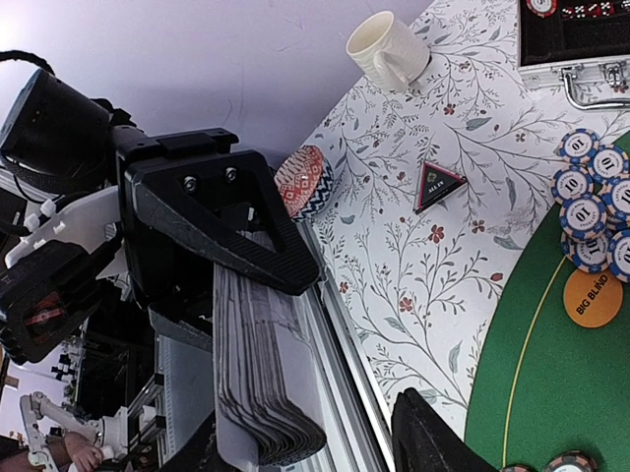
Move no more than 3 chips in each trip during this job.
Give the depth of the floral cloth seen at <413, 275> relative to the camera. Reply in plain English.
The z-distance from the camera to the floral cloth seen at <413, 275> is 325 mm.
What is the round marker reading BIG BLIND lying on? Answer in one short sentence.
It is lying on the green playing mat.
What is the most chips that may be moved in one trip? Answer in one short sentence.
At most 3 chips may be moved in one trip.
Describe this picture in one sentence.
A black robot gripper holds a bent stack of cards or paper beside a table set with poker items and a mug.
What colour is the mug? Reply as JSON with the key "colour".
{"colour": "white"}
